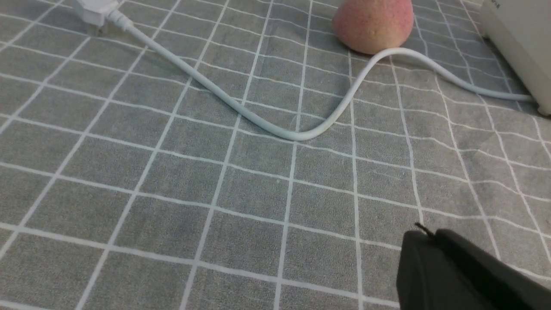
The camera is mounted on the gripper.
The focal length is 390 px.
what is distance of the surface at 39,202 to the camera
=> 0.208 m
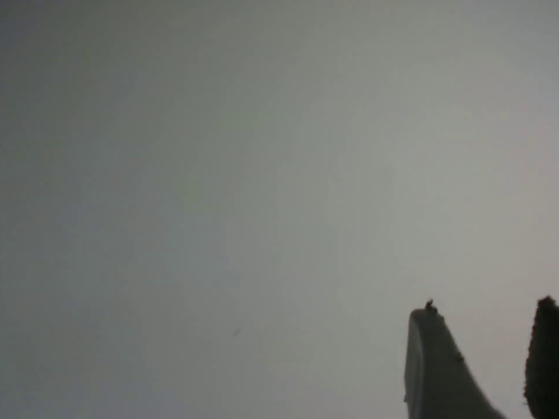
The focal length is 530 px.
what is distance of the surface at 122,321 to the camera
=> 0.508 m
